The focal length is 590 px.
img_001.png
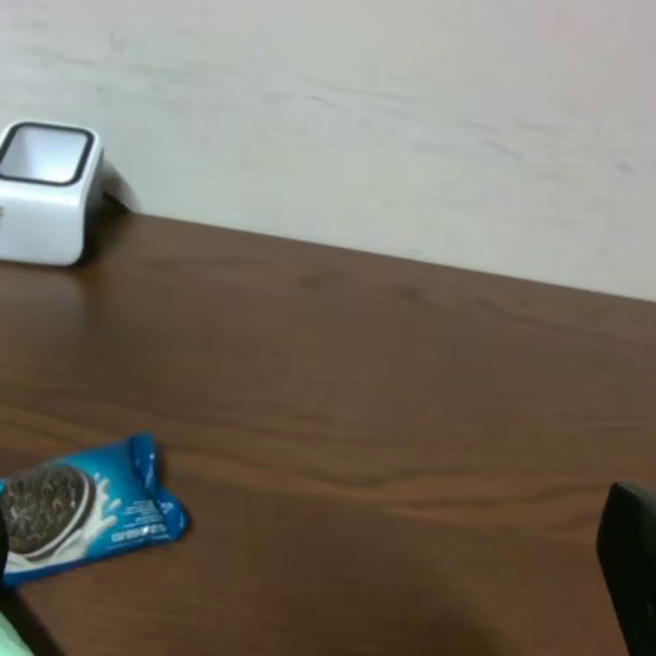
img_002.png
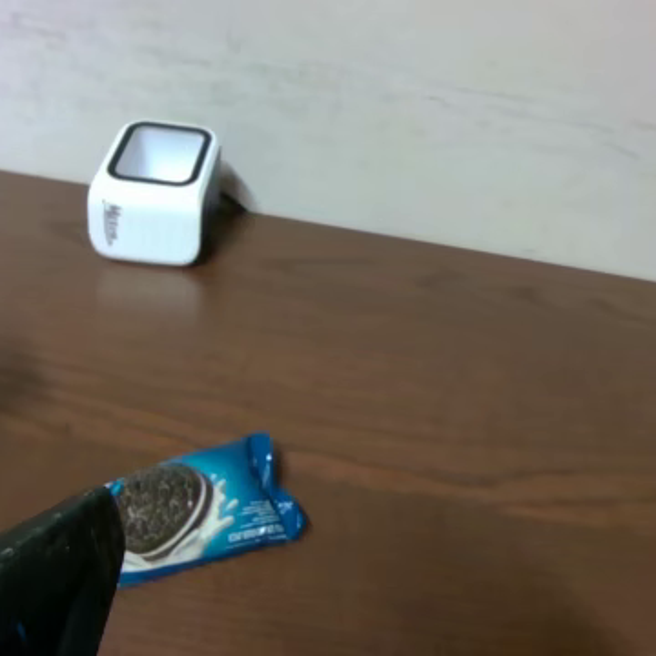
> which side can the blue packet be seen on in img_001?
left
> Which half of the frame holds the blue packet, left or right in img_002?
left
